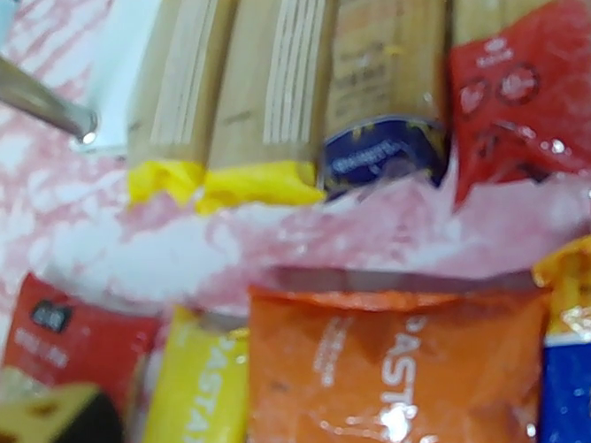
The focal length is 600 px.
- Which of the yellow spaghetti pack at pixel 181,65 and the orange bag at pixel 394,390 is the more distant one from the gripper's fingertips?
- the yellow spaghetti pack
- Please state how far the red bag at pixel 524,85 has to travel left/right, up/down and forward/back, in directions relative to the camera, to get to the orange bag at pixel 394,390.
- left: 5.4 cm / down: 14.9 cm / forward: 2.8 cm
